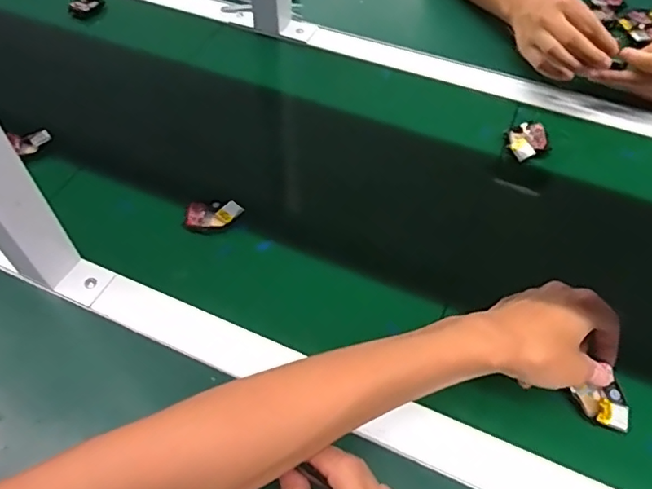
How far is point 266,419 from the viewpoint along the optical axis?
0.29 meters

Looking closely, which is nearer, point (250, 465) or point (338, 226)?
point (250, 465)

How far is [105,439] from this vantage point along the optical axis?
0.848 ft

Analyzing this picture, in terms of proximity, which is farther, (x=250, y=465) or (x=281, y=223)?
(x=281, y=223)

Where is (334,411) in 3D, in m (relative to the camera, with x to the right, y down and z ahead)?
(0.005, 0.093, 0.301)

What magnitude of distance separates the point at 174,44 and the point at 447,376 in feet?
1.99

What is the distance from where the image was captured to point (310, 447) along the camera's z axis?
0.987 ft

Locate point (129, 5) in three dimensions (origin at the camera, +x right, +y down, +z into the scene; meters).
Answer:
(-0.277, -0.338, 0.755)

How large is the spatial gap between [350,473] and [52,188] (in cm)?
41.9

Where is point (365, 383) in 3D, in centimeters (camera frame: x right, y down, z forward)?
(2.3, 8.0, 31.2)

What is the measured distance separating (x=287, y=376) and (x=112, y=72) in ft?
1.64

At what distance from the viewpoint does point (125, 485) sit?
248mm

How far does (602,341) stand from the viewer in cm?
42.8

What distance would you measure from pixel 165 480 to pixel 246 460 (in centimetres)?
4.1

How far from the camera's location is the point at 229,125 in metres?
0.76

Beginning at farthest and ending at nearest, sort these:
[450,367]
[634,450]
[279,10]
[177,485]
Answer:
[279,10] > [634,450] > [450,367] > [177,485]

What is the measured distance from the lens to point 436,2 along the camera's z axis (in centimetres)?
86.9

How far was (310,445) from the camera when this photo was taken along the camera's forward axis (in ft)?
0.98

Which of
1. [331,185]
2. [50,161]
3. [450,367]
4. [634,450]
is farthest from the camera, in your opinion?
[331,185]

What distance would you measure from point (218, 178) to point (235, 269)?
1.137 feet

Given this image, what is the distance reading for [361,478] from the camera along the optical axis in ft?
1.01

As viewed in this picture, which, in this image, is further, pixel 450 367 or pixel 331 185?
pixel 331 185

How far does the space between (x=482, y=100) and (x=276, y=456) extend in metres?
0.51
